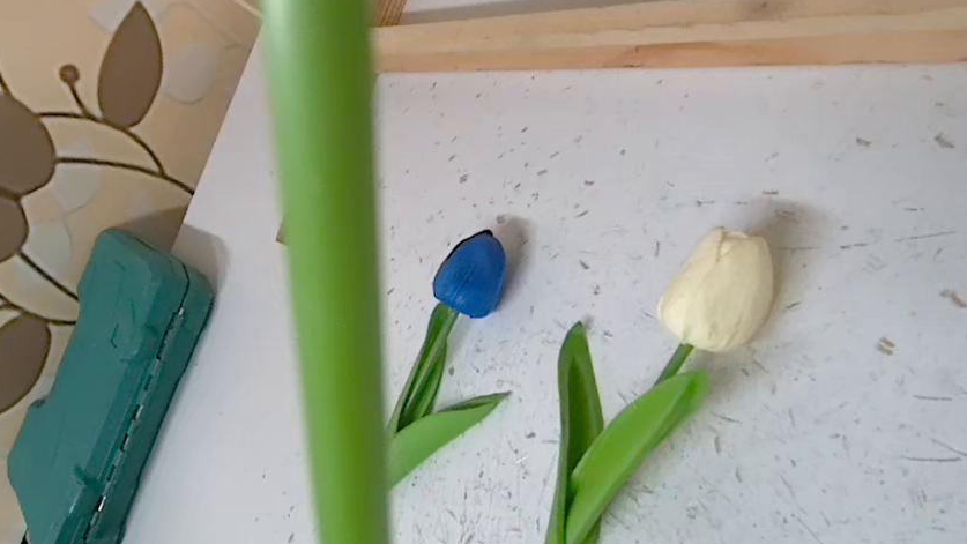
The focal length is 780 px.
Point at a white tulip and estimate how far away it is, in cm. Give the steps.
Pixel: (714, 307)
Opposite edges: (686, 264), (765, 321)
Span in pixels = sqrt((765 - 686)^2 + (321 - 264)^2) = 97 px
Physical span ≈ 3.3 cm
Depth = focal length * physical span / span in pixels = 780 * 3.3 / 97 = 26.5 cm
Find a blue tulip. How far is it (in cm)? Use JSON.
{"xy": [468, 283], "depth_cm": 37.9}
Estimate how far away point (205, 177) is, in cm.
73.2
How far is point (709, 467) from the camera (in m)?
0.291
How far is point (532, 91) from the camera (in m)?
0.427
